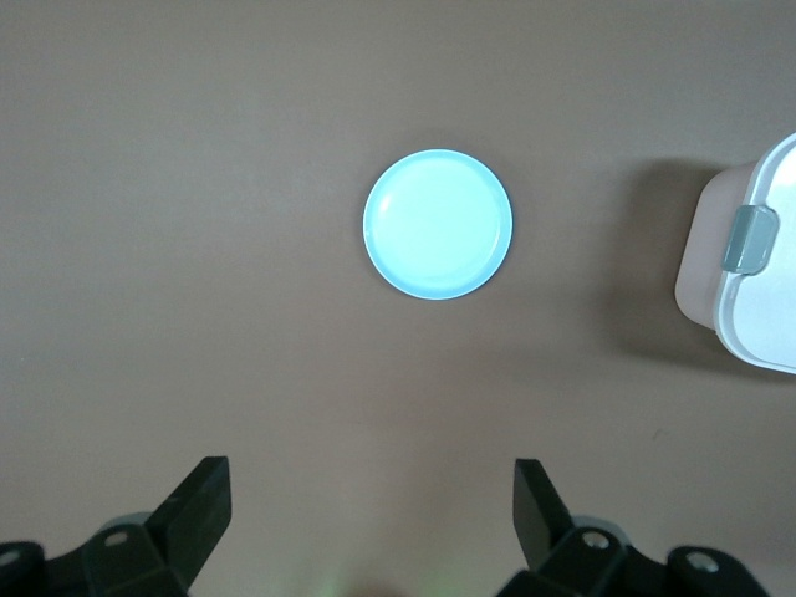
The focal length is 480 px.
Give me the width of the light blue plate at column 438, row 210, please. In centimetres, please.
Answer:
Approx. 18.5cm
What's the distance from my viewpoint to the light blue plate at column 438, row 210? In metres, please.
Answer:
Approx. 0.608m
